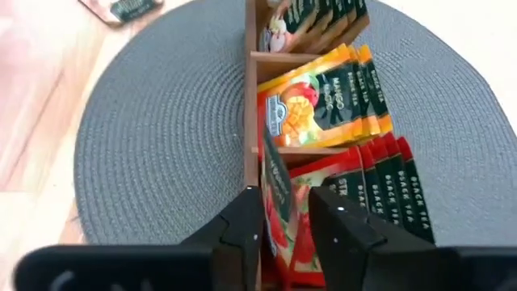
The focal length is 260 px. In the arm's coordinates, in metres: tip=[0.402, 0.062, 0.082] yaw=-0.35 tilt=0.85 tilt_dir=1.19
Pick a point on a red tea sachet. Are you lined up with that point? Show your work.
Red tea sachet: at (424, 230)
Where the gripper would land if it went straight down: (281, 202)
Offset right in the picture: about 0.062 m
Offset up in the picture: about -0.012 m
Picture right, in the arm's axes = (cos(yaw), sin(yaw)) = (cos(-0.35), sin(-0.35)) = (0.939, -0.343)
Picture up, in the arm's axes = (-sin(yaw), cos(yaw)) = (0.343, 0.939)
Move = offset right * picture right + offset up * picture up = 0.062 * (0.939, -0.343) + (-0.012) * (0.343, 0.939) = (0.054, -0.033) m
Goal = tip + move = (0.402, 0.062) + (0.054, -0.033) = (0.456, 0.029) m
Length of the move = sqrt(0.054^2 + (-0.033)^2) = 0.063 m
Lined up (within 0.02 m)? 0.063 >= 0.02, so no
